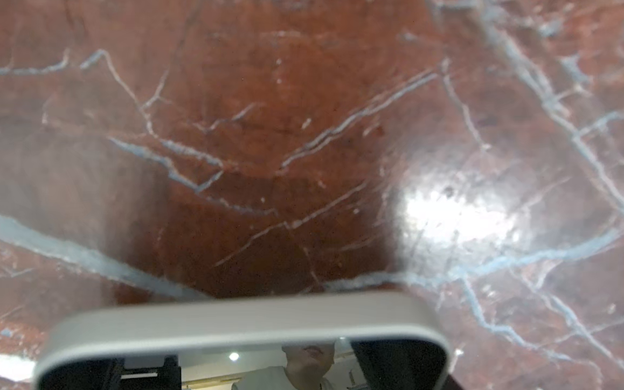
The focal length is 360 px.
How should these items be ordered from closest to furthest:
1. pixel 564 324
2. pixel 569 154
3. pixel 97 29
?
pixel 97 29, pixel 569 154, pixel 564 324

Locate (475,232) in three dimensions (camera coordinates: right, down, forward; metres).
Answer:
(0.035, 0.007, 0.089)

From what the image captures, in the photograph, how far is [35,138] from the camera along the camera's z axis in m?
0.069

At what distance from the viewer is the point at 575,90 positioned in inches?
2.89

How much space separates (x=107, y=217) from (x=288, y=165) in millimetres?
44

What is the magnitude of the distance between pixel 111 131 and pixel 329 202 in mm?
49

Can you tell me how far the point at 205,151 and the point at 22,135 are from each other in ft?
0.131

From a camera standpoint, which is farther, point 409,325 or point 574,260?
point 574,260

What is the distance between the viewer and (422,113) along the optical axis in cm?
7.3

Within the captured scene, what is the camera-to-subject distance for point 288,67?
6.6 cm

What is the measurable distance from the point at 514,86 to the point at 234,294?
7.5cm

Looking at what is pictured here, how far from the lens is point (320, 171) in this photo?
7.8cm

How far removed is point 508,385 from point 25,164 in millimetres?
135

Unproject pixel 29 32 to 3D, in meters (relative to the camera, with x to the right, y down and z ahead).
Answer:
(-0.053, -0.029, 0.058)

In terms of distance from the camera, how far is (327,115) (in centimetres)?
7.2

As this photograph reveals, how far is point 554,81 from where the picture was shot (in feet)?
0.237

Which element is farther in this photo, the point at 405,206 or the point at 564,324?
the point at 564,324

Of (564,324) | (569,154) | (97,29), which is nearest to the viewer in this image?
(97,29)

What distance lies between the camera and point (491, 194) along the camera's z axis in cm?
8.4

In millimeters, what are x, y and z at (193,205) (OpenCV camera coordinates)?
(-27, 2, 80)

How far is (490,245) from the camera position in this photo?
91 millimetres

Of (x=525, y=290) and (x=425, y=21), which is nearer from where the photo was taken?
(x=425, y=21)
